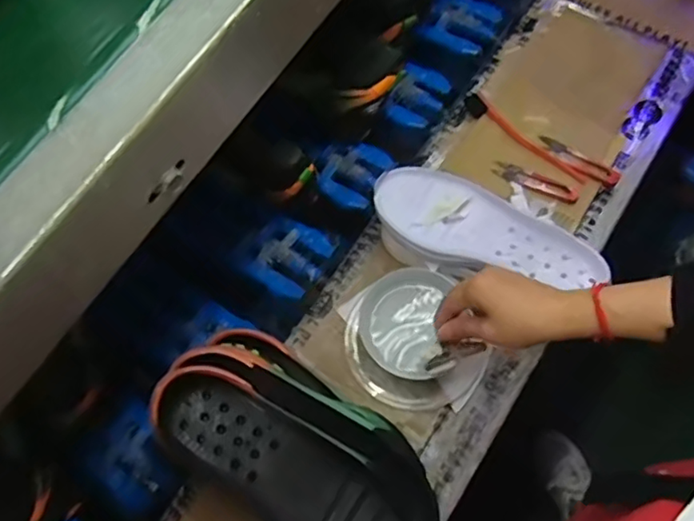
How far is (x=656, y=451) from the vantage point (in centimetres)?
121.0

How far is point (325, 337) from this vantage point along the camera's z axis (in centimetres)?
64.4

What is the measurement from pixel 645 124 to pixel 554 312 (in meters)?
0.375

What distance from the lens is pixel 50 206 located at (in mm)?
298

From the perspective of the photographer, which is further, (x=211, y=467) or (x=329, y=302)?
(x=329, y=302)

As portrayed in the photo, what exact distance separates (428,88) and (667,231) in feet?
1.673

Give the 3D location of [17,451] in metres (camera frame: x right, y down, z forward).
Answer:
(-0.335, 0.194, 0.602)

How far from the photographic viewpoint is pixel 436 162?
70.2 centimetres

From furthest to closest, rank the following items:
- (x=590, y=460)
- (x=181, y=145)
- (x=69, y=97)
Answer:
(x=590, y=460), (x=181, y=145), (x=69, y=97)

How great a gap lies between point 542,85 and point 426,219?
254 mm

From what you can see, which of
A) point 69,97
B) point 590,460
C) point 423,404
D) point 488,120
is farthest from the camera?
point 590,460

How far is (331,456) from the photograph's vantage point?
0.526 meters

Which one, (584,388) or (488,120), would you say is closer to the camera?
(488,120)

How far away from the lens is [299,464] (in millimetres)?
526

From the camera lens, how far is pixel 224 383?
540 millimetres

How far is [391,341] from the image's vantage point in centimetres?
60.9

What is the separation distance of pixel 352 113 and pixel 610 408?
0.878m

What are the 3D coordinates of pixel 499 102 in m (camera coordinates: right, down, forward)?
(0.185, -0.192, 0.717)

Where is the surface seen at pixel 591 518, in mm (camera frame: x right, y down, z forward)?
(245, 259, 593)

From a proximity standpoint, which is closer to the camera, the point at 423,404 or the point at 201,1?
the point at 201,1

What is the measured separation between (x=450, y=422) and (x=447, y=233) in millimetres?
195

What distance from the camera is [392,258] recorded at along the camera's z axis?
2.199 ft

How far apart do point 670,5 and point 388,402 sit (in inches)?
24.85
